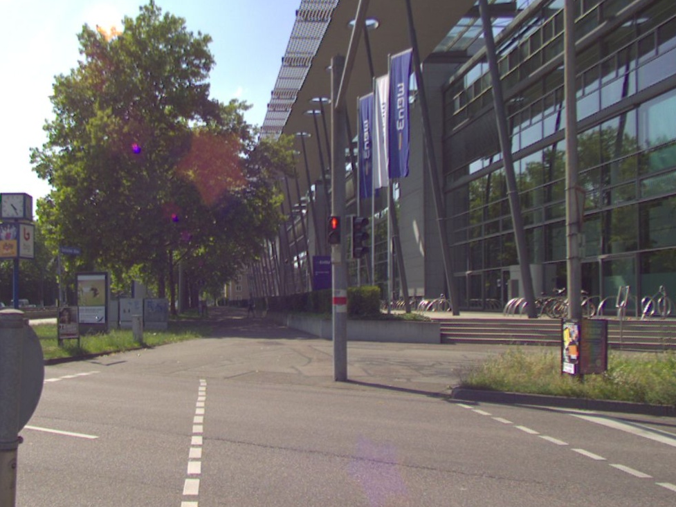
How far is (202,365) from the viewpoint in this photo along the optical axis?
53.2 ft

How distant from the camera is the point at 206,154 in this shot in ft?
119

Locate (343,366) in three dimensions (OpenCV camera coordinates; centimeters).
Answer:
(10, 247, 1577)

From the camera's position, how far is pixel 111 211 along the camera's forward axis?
109 feet

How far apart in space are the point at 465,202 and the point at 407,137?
2737cm

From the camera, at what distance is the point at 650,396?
10.9 m

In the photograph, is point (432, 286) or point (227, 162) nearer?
point (227, 162)

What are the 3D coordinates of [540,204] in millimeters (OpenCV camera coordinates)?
(10216, -2421, 38399)

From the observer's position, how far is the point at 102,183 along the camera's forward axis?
33.1 m

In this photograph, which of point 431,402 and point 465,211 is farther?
point 465,211

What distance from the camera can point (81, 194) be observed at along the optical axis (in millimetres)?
33774

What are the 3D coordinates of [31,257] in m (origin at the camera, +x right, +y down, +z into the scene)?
(-11.61, 0.12, 24.75)

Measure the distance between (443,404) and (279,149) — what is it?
98.1 ft

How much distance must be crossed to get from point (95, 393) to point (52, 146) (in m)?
28.6

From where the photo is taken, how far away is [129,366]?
15755 millimetres

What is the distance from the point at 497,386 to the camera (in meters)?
11.8

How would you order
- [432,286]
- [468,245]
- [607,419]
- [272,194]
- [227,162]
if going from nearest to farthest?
[607,419] < [227,162] < [272,194] < [468,245] < [432,286]

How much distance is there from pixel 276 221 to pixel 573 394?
3136cm

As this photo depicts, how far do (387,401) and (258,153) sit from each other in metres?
29.6

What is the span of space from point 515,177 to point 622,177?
38.1 feet

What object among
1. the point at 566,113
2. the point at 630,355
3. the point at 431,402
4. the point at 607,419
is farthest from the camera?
the point at 630,355

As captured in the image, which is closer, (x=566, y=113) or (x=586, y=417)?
(x=586, y=417)

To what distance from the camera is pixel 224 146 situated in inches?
1503
